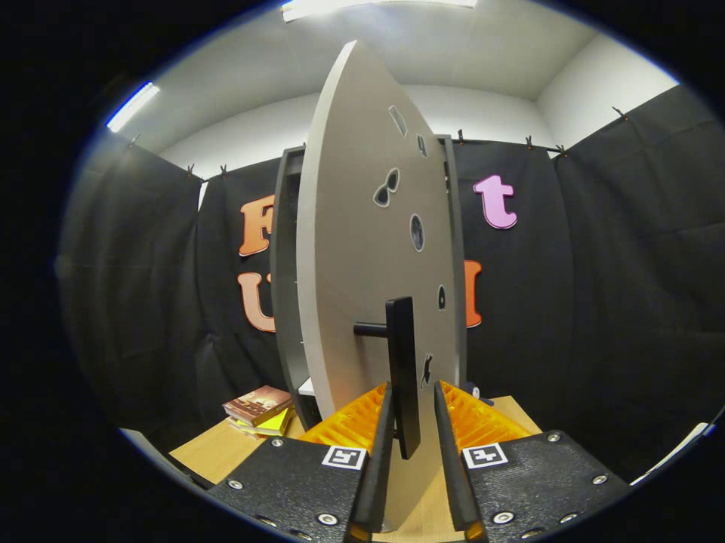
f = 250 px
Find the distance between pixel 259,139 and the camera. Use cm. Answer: 155.7 centimetres
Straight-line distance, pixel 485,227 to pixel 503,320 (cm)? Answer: 45.7 centimetres
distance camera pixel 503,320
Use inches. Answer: 34.5 inches
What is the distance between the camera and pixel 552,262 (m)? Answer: 0.834 metres
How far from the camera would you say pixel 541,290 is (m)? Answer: 0.838 metres
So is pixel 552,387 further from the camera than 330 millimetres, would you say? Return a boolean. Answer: true
